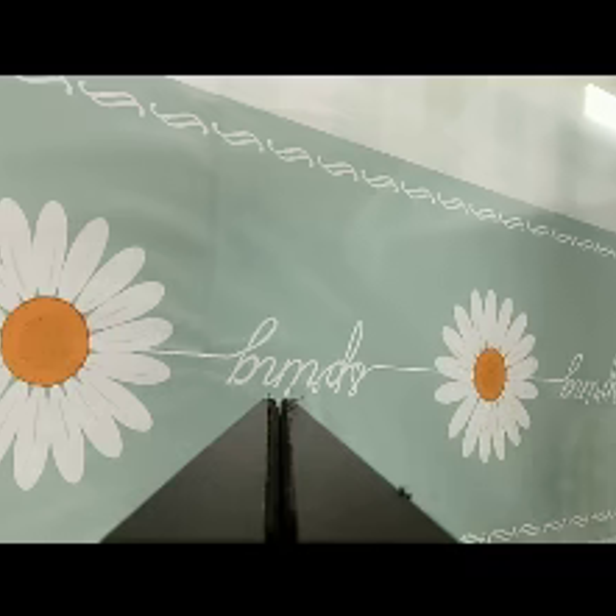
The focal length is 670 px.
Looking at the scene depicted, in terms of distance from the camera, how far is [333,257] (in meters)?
0.390

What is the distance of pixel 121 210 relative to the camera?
0.308 metres

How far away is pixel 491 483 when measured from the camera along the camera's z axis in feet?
1.572

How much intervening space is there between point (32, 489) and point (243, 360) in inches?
4.70

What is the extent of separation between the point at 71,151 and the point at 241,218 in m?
0.093

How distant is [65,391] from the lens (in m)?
0.288

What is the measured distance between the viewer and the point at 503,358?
0.494 meters

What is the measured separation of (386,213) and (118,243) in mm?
180

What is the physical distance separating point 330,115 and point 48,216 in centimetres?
18.0

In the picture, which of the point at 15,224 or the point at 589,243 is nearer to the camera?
the point at 15,224

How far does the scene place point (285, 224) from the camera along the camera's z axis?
370 millimetres

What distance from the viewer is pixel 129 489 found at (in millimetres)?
305

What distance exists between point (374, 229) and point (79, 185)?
185mm

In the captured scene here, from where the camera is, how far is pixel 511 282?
0.503m

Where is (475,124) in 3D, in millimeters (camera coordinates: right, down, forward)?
(118, -130, 480)

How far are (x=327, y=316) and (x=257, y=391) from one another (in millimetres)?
64

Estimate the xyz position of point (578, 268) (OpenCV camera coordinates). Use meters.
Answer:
(0.225, -0.032, 0.565)

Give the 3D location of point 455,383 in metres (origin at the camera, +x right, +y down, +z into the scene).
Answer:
(0.100, 0.051, 0.458)

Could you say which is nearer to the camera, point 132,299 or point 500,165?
point 132,299

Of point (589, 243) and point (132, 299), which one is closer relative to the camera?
point (132, 299)

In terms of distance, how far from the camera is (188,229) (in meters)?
0.330

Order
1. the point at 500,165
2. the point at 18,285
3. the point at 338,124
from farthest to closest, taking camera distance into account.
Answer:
the point at 500,165, the point at 338,124, the point at 18,285

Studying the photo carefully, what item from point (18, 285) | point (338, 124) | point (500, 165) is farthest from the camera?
point (500, 165)
